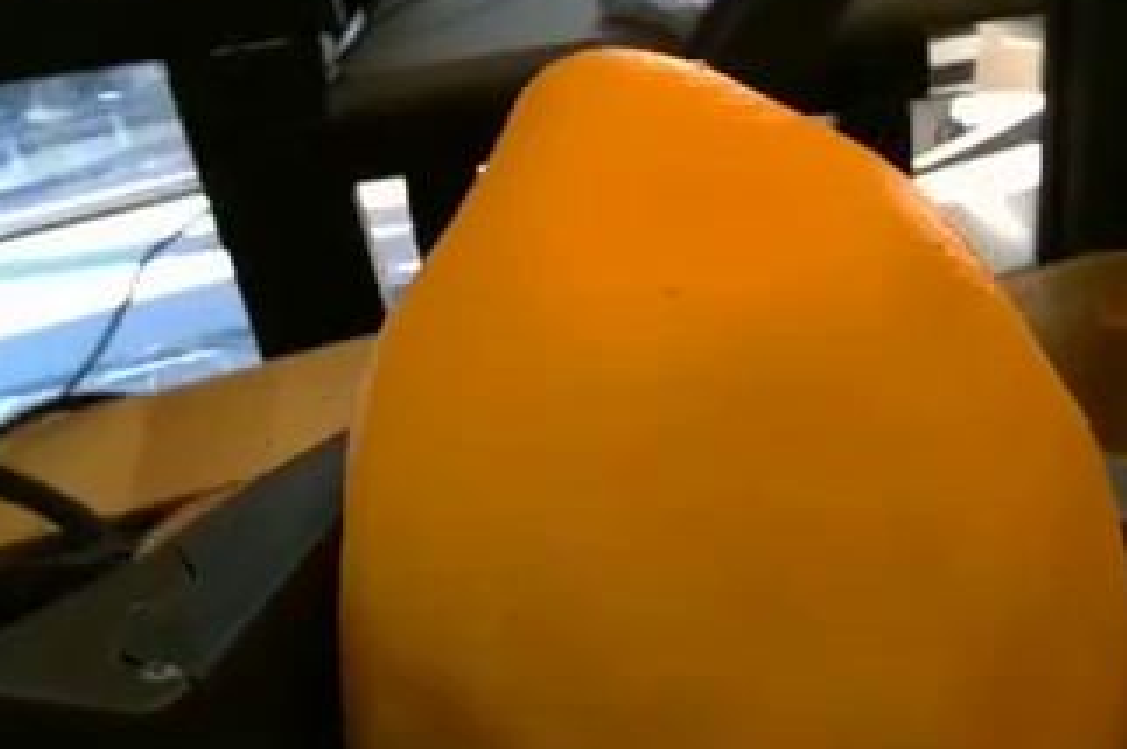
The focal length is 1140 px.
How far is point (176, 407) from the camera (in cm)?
40.3
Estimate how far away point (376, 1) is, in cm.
64.0
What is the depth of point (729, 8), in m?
0.252
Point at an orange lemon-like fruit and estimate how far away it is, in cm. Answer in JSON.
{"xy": [736, 624], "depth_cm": 6.5}
